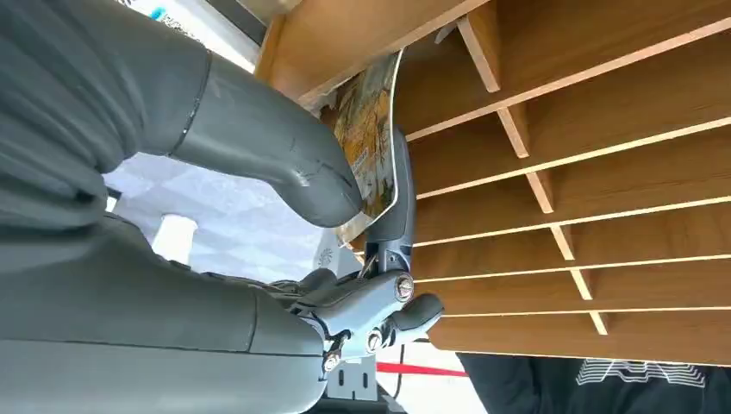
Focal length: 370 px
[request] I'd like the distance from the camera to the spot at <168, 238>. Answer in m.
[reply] About 2.718 metres from the camera.
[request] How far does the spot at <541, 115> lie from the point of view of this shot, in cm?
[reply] The spot at <541, 115> sits about 13.3 centimetres away.
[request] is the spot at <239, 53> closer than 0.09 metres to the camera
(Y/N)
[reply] N
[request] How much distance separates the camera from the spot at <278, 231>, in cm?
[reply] The depth is 273.2 centimetres.
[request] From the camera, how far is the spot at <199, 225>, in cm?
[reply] Close to 281.9 centimetres.
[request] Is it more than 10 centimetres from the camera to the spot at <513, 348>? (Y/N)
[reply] Y
